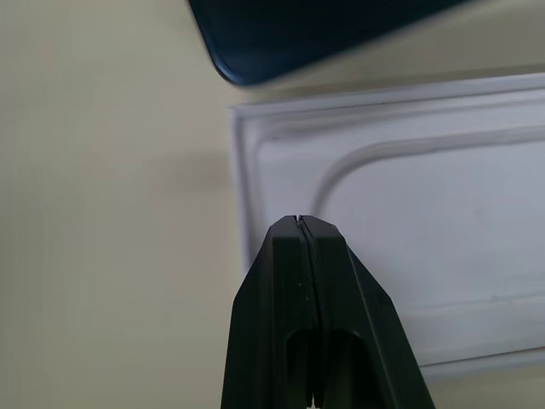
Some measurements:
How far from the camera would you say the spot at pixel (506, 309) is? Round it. Around 11 centimetres.
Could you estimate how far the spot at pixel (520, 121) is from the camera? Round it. Around 12 centimetres.
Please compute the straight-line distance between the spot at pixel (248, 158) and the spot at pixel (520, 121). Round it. Around 10 centimetres.
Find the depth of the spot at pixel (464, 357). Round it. Around 10 centimetres.
